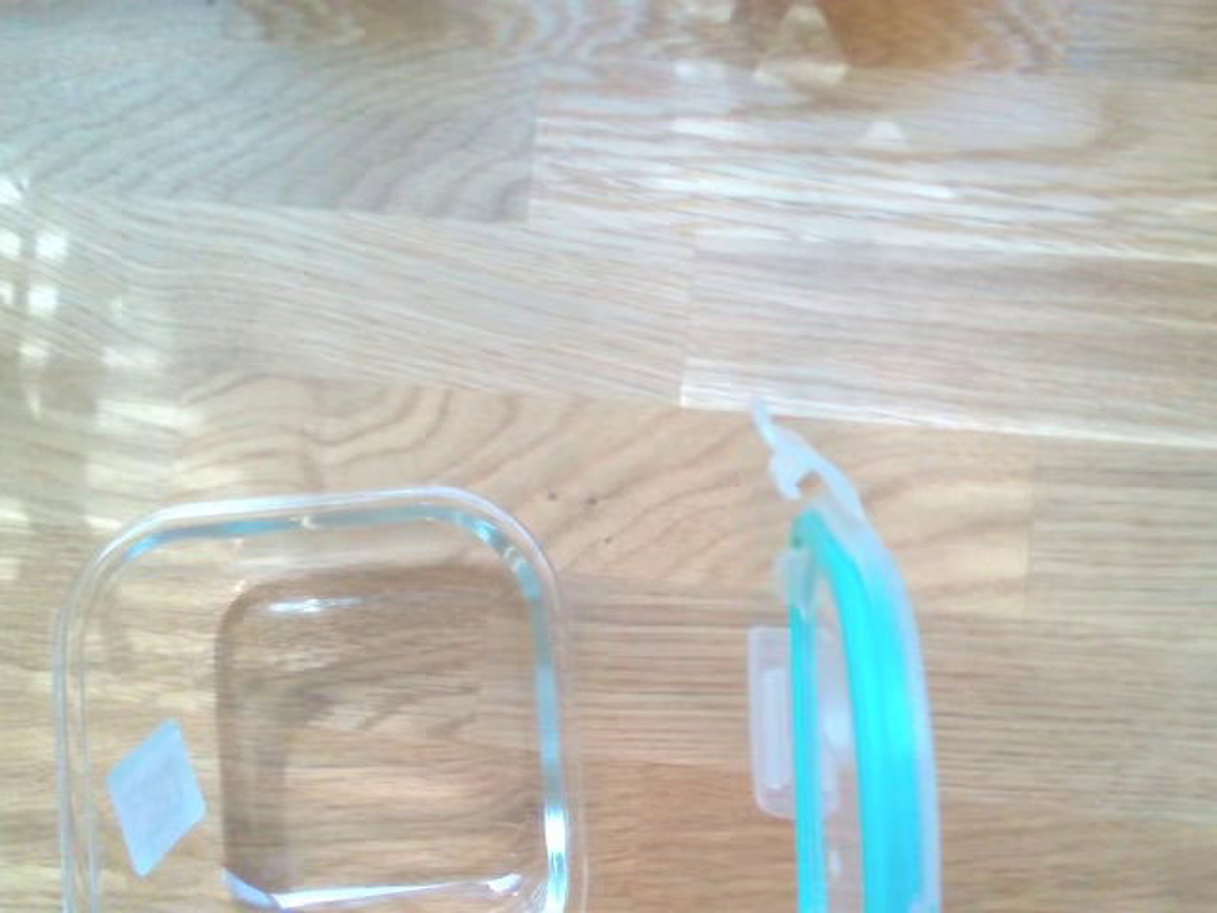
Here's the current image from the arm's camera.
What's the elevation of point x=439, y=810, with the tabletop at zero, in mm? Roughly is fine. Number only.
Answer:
0
